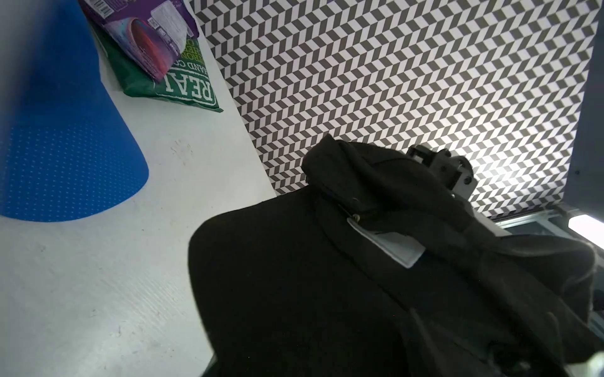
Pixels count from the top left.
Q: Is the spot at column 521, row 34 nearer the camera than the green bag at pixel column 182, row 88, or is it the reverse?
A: The green bag at pixel column 182, row 88
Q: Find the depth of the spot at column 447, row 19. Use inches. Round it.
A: 20 in
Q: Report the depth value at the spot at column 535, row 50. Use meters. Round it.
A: 0.53 m
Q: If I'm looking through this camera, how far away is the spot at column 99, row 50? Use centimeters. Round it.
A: 29 cm
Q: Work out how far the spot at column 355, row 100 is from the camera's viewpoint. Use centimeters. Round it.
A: 62 cm
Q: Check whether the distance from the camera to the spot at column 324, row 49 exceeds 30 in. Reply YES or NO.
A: NO
